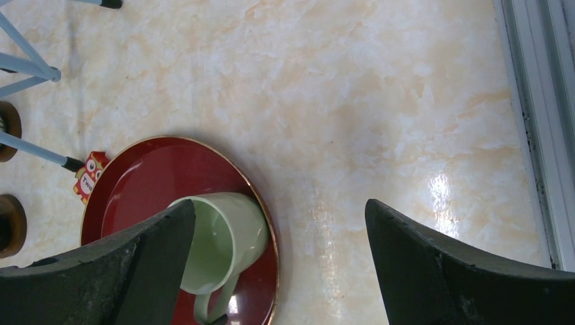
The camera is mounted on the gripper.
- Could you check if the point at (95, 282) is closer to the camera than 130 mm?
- yes
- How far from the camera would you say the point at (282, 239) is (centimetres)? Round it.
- 33 cm
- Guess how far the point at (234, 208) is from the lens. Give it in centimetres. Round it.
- 28 cm
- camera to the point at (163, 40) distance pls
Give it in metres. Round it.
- 0.40 m
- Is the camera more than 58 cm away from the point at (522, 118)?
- no
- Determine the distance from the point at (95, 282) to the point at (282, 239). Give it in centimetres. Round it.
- 27 cm
